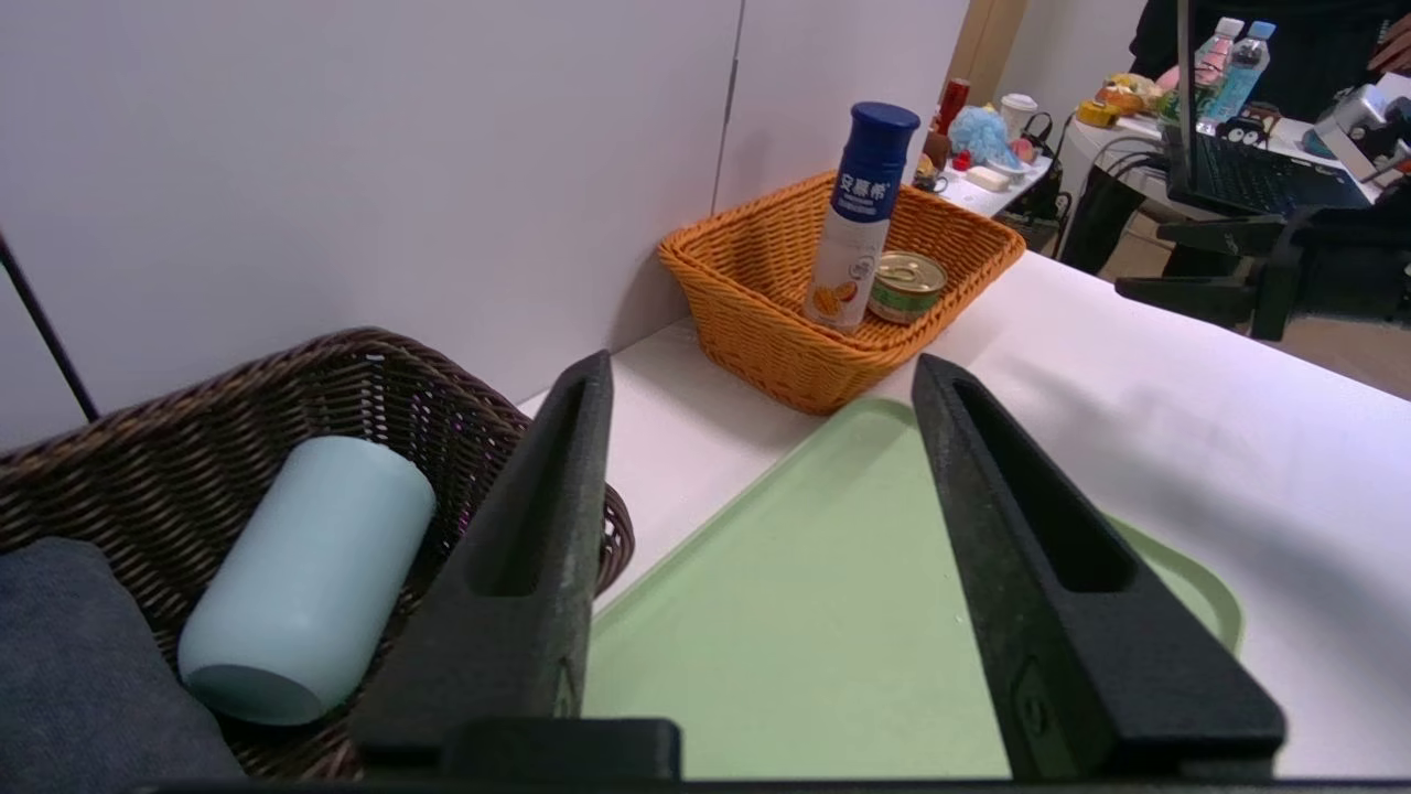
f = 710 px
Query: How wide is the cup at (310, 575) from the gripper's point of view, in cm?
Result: Around 7.0 centimetres across.
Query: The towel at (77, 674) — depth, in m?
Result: Depth: 0.240 metres.
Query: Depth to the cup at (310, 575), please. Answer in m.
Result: It's about 0.280 metres away.
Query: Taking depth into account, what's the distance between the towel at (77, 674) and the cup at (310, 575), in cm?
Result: ~7.4 centimetres
